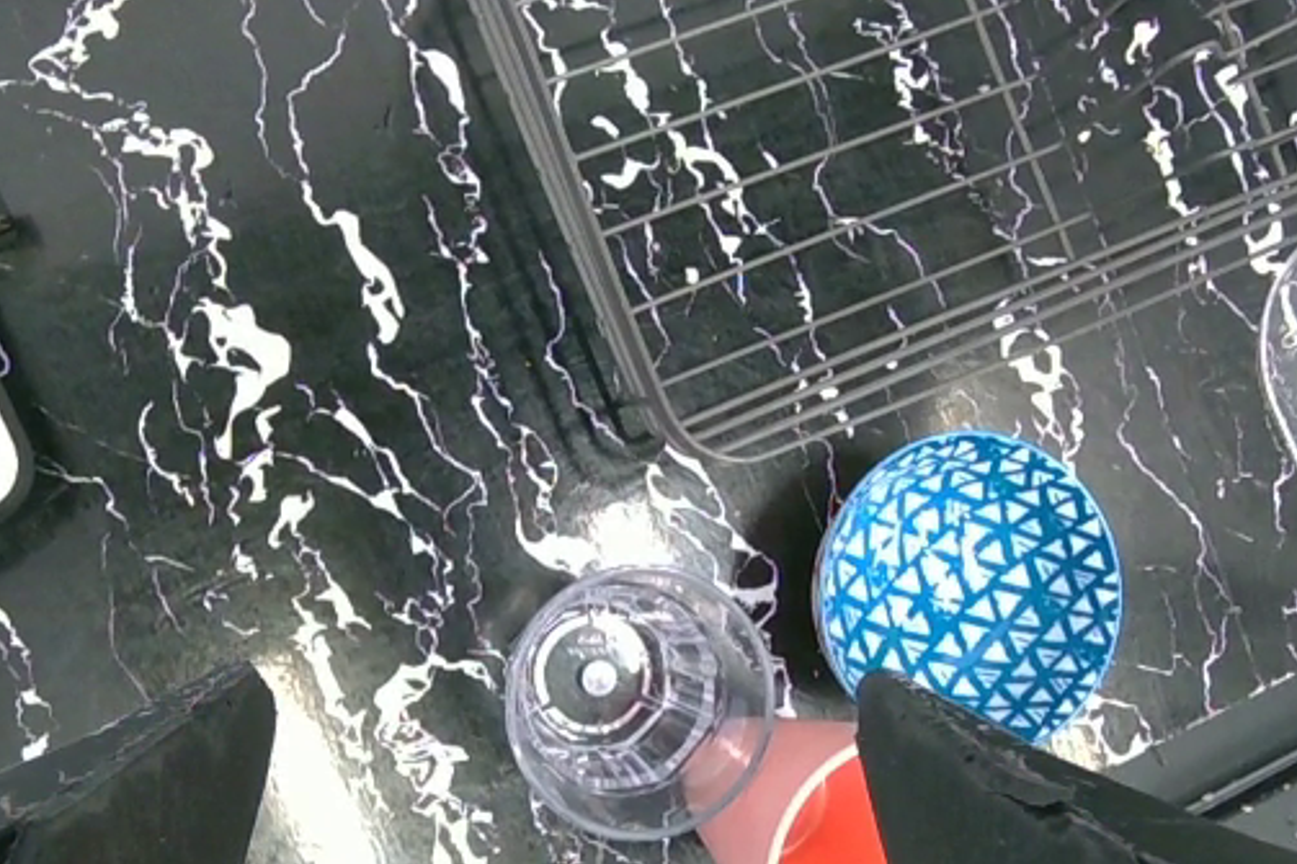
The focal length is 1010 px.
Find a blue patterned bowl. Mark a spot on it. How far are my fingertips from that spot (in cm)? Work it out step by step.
Where the fingertips would meet: pixel (568, 684), depth: about 14.9 cm
Blue patterned bowl: pixel (970, 571), depth: about 38.3 cm
Forward = object depth - fingertip depth = 38.3 - 14.9 = 23.4 cm
Right of the fingertips: about 15.0 cm
Down from the fingertips: about -1.3 cm
Distance = sqrt(forward^2 + right^2 + down^2) = sqrt(23.4^2 + 15.0^2 + (-1.3)^2) = 27.8 cm
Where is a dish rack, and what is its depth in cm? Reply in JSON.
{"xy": [769, 117], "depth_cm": 40.8}
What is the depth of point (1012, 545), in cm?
37.7
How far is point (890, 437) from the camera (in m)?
0.414
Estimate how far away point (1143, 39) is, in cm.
43.7
